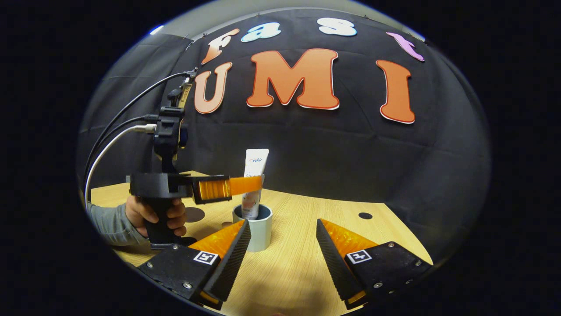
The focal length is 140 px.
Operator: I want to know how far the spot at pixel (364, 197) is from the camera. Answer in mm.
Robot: 467 mm
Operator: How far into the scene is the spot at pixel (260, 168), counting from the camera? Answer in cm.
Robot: 22.0 cm
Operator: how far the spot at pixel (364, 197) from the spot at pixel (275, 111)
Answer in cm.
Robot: 49.9 cm
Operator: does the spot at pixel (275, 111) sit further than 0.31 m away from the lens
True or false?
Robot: True
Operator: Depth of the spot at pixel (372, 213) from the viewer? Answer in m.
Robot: 0.388 m
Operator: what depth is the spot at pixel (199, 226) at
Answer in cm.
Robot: 26.9 cm
